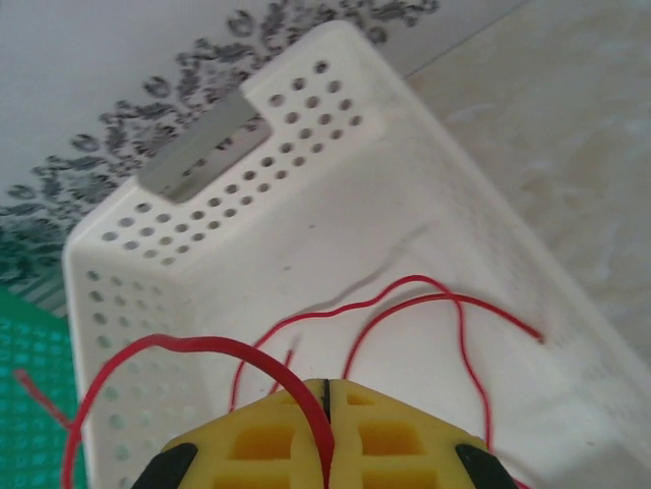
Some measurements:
From the camera, how far is the spot at (220, 216)? Measure in inches. Just the number. Answer: 10.5
Is it more than 6 inches from the camera to the spot at (363, 34)? Reply YES or NO. Answer: YES
Tell me how far into the scene the spot at (362, 379) sits, measured from the camera. Measure in inches. Just the number. Answer: 8.6
Estimate the distance from the camera to the spot at (197, 409). Measure in inches. Just the number. Answer: 9.4
